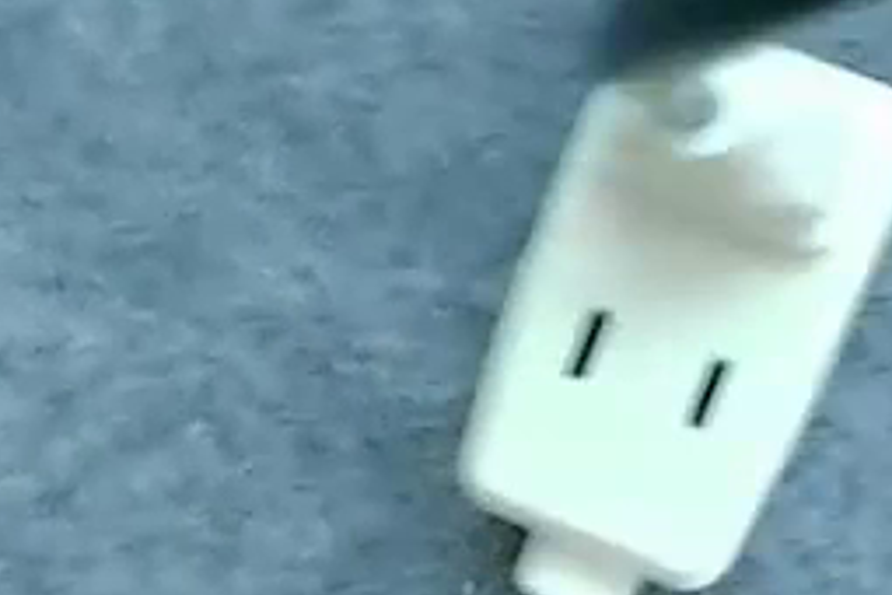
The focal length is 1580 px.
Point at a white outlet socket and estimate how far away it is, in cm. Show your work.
Position in the image: (683, 351)
Edge pixels: (519, 263), (819, 389)
Apparent size = √((819 - 519)² + (389 - 263)²) = 325 px
Actual size ≈ 2.9 cm
Distance from the camera = focal length · actual size / apparent size = 1580 · 2.9 / 325 = 14.1 cm
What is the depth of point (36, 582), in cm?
17.6
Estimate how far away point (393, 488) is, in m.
0.166
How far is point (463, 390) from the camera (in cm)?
16.3
